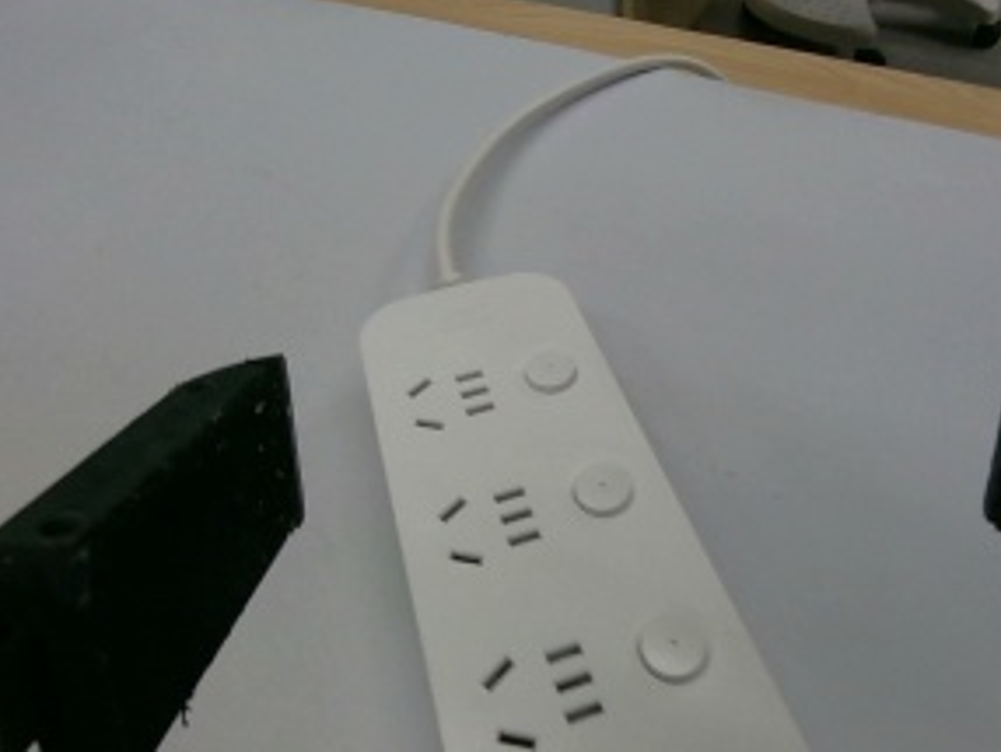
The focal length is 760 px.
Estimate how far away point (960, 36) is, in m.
1.59
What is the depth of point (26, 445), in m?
0.23
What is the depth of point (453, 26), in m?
0.45
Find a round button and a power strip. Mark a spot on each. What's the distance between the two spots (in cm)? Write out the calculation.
Round button: at (673, 641), depth ≈ 15.7 cm
Power strip: at (593, 655), depth ≈ 15.7 cm
Difference in the image plane ≈ 1.7 cm
Depth difference = 15.7 − 15.7 = 0.0 cm
Distance = √(difference in the image plane² + depth difference²) = √(1.7² + 0.0²) = 1.7 cm
